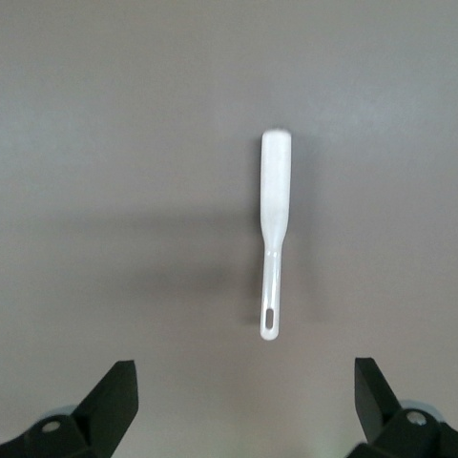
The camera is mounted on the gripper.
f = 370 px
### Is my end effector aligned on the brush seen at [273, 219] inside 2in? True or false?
true

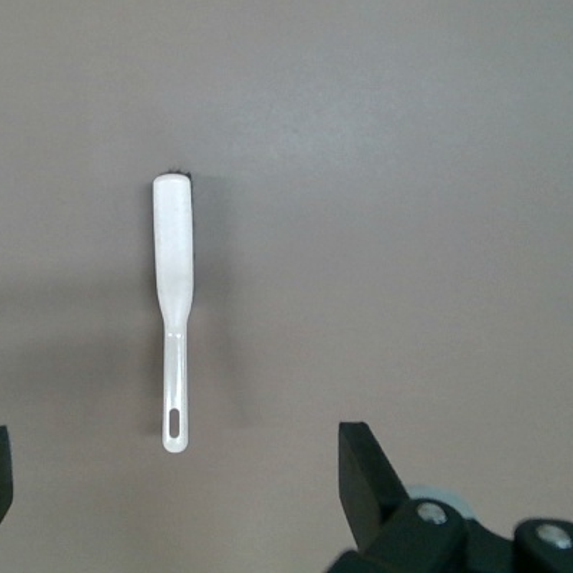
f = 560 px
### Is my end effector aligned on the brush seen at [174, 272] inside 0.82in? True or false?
false

